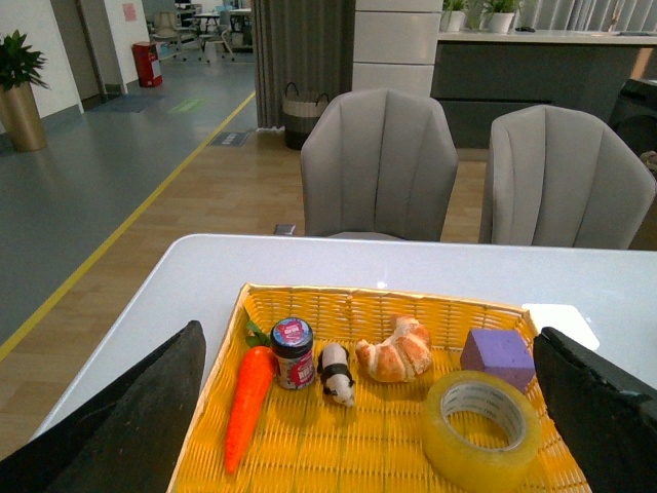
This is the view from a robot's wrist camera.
**Where in the image do you see the tape, and how far from the camera (in centimeters)?**
(x=477, y=463), 36.8cm

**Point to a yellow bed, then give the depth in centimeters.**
There isn't a yellow bed in this view.

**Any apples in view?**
no

